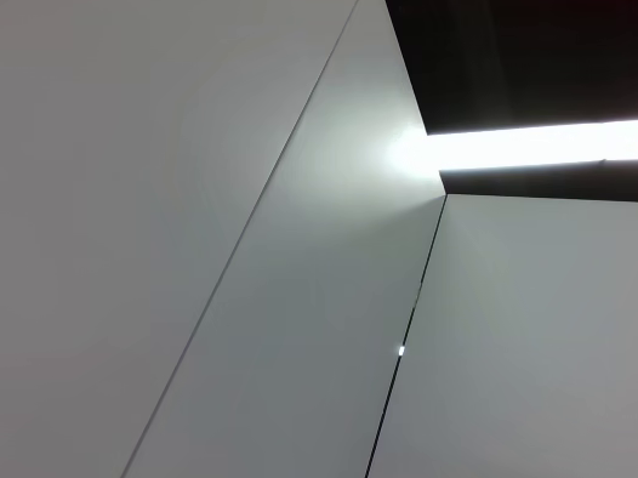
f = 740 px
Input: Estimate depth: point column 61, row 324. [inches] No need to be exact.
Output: about 18 in
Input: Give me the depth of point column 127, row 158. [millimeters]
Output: about 510 mm
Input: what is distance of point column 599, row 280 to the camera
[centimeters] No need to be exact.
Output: about 95 cm
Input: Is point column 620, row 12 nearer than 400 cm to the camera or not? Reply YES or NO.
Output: YES
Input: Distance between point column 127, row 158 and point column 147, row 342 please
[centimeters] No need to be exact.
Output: about 13 cm
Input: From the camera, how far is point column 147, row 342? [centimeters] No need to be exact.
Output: about 53 cm
